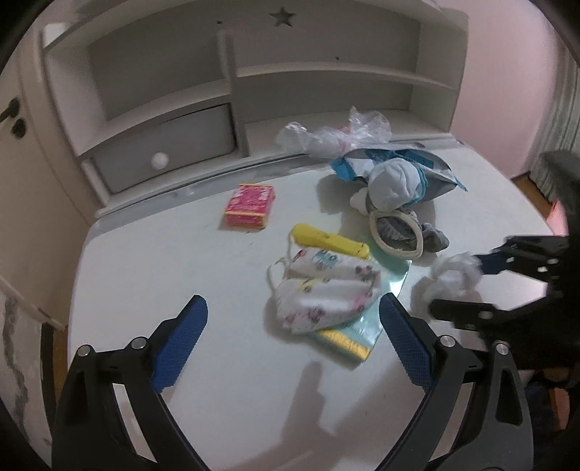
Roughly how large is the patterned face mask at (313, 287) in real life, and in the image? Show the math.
Real span ≈ 8.0 cm
Opposite edges: (274, 297), (380, 272)
Span in pixels = √((380 - 274)² + (297 - 272)²) = 109 px
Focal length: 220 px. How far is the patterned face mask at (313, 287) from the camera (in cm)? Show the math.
Depth = focal length × real span / span in pixels = 220 × 8.0 / 109 = 16.1 cm
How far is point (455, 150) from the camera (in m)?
0.357
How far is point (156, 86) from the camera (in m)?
0.280
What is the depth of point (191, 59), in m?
0.271
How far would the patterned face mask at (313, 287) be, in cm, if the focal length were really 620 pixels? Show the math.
Depth = focal length × real span / span in pixels = 620 × 8.0 / 109 = 45.5 cm
